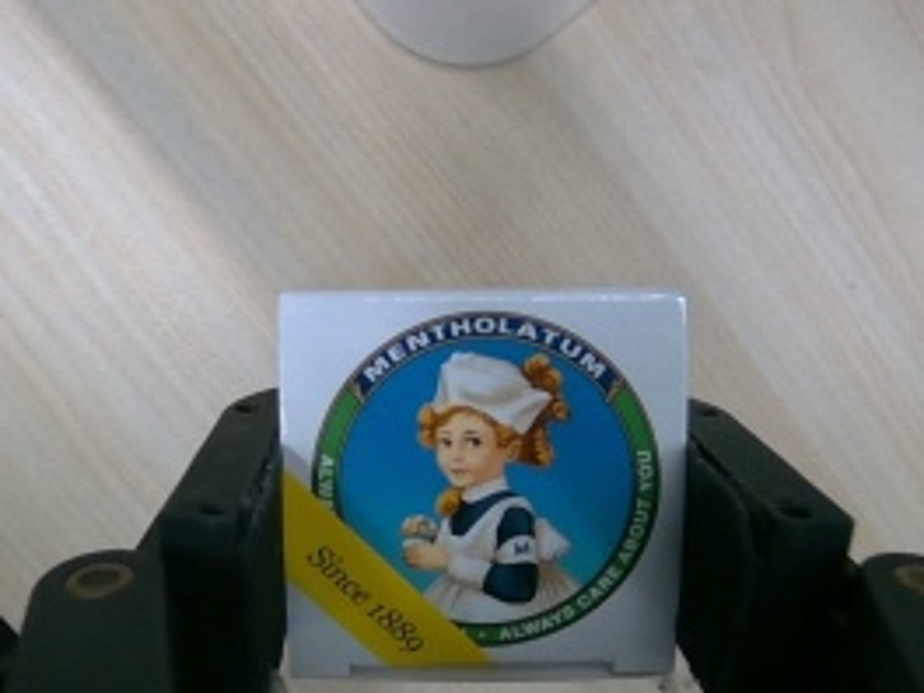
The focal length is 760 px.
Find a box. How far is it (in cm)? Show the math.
Pixel: (484, 404)
Endpoints: (482, 292), (482, 677)
Span in the image = 677 − 292 = 385 px
Actual span ≈ 4.4 cm
Distance from the camera = focal length × actual span / span in the image = 760 × 4.4 / 385 = 8.7 cm
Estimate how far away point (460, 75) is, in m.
0.181
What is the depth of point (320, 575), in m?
0.087
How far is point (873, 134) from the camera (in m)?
0.187
